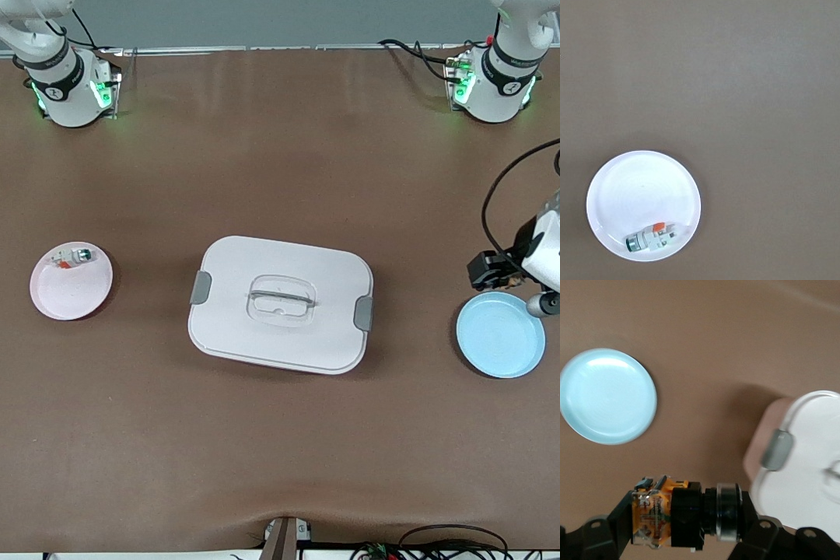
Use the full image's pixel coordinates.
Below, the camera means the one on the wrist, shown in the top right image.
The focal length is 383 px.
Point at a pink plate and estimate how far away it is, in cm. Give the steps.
Pixel: (642, 175)
Edge pixels: (587, 205), (700, 205)
Span in the image = 700 - 587 = 113 px
Actual span: about 18.2 cm
Distance from the camera = focal length * actual span / span in the image = 383 * 18.2 / 113 = 61.7 cm
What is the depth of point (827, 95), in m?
0.596
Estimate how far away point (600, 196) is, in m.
0.615
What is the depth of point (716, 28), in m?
0.587
